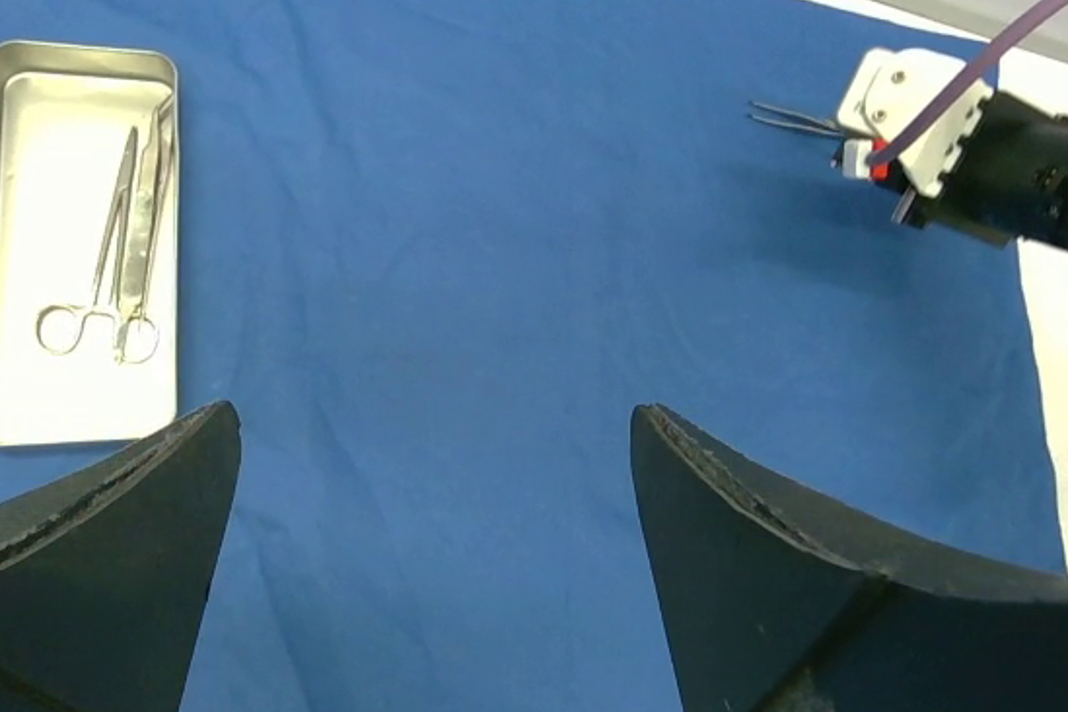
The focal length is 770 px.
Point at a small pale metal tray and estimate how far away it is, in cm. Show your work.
Location: (63, 111)
Edge pixels: (70, 443), (74, 46)
Size in pixels = sqrt((74 - 70)^2 + (443 - 46)^2) = 397 px
True size: about 21.0 cm
Distance from the camera = focal length * true size / size in pixels = 770 * 21.0 / 397 = 40.7 cm
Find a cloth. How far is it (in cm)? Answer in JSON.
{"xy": [491, 214], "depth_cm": 46.2}
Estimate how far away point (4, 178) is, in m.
0.387
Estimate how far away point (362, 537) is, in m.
0.395
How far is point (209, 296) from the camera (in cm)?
40.2
